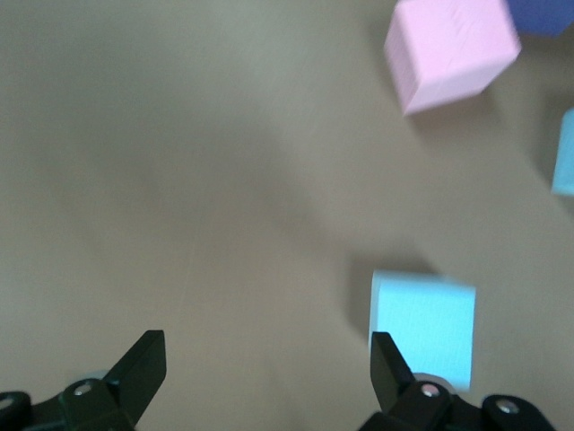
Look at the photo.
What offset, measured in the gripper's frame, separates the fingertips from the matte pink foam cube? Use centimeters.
Right by 11.4 centimetres, up by 16.9 centimetres and forward by 7.8 centimetres
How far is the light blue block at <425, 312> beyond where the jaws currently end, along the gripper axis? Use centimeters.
6.0 centimetres
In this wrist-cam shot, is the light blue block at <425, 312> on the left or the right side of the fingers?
Right
